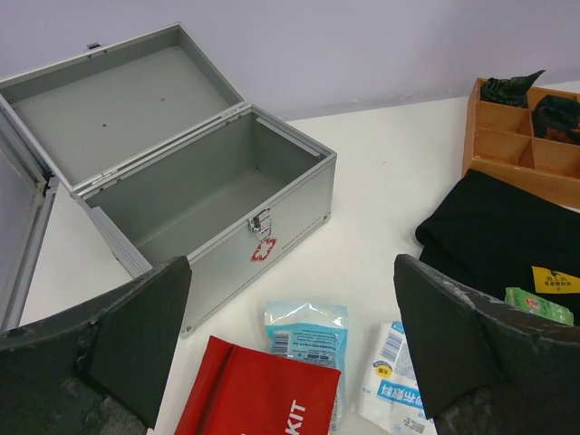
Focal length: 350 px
What distance separates the blue packet at x=305, y=333 from the camera?
(A) 38.0 centimeters
(B) 155.4 centimeters
(C) 76.8 centimeters
(D) 18.8 centimeters
(A)
Please estimate how far the blue packet at x=305, y=333 lies from the pouch at x=258, y=399.
(A) 8.5 centimeters
(B) 16.5 centimeters
(A)
Q: distance between the white-blue packet at x=391, y=381 and the surface at x=235, y=288?
(A) 19.7 centimeters
(B) 32.6 centimeters
(A)
Depth comparison between the pouch at x=258, y=399 and the surface at x=423, y=402: which is farther?
(A) the surface at x=423, y=402
(B) the pouch at x=258, y=399
(B)
Not the pixel distance, the real one: how far is the surface at x=488, y=203 from the surface at x=423, y=402?
(A) 76.8 centimeters
(B) 44.5 centimeters
(B)
